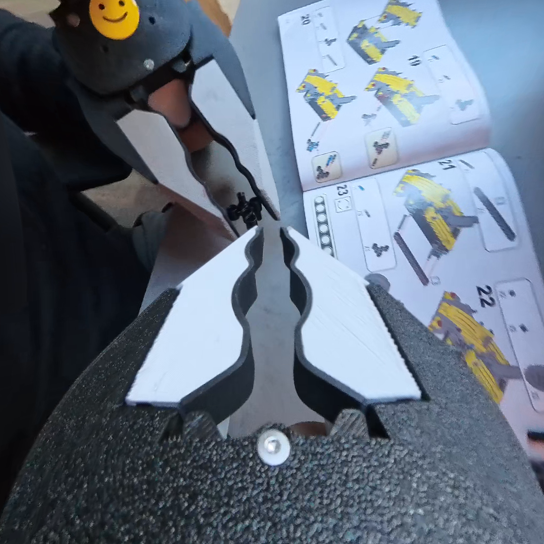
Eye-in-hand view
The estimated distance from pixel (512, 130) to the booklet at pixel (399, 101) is 0.08 metres.
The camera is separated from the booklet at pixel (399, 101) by 0.20 metres.
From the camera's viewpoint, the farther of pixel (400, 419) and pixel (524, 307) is pixel (524, 307).
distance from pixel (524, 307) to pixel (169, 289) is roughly 0.19 metres
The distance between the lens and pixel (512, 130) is 0.19 metres.
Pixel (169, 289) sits 0.09 metres from the camera.
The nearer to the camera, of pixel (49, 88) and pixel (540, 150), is pixel (540, 150).
